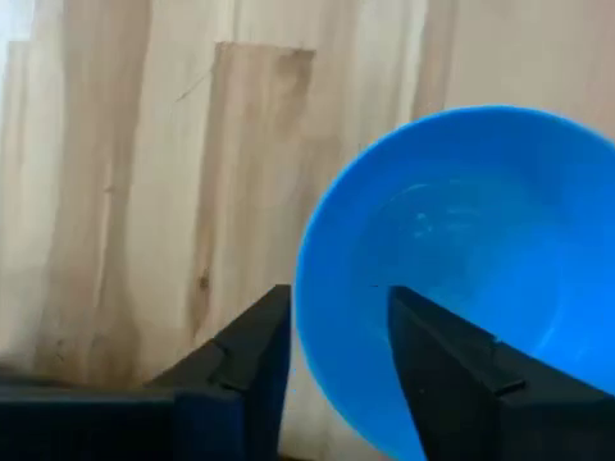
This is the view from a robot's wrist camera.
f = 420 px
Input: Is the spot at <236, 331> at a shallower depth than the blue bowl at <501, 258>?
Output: Yes.
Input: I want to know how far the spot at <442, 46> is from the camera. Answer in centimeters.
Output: About 17.7 cm.
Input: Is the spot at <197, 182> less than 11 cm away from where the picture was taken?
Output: No.
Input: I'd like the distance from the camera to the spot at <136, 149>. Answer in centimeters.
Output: The spot at <136, 149> sits about 18.9 cm away.
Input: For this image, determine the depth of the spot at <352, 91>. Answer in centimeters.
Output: Estimated at 18.1 cm.
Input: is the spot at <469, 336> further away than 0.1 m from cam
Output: No.
